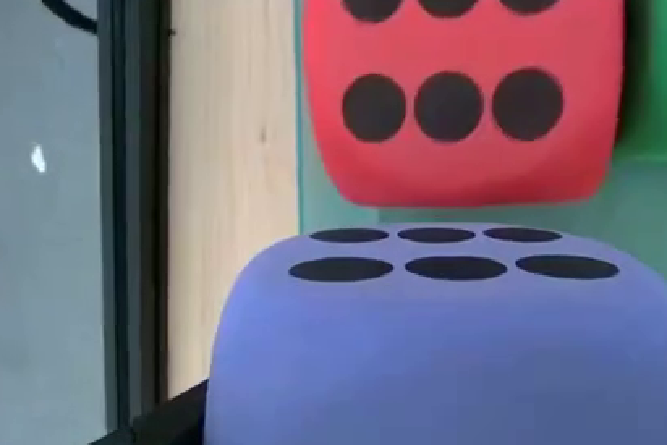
1. Tell me which way the red die at x=454, y=93 should move sideways to be centred in the frame. Return JSON.
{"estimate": "left"}
2. To reach the red die at x=454, y=93, which is stationary, would the purple-blue die at x=462, y=395 move closer to the camera or farther from the camera? Return JSON.
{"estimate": "farther"}
3. Looking from the red die at x=454, y=93 in the image, is the purple-blue die at x=462, y=395 up or down? Return JSON.
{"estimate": "down"}
4. right or left: to end up in the horizontal centre of the frame, which way does the purple-blue die at x=462, y=395 move? Return JSON.
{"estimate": "left"}
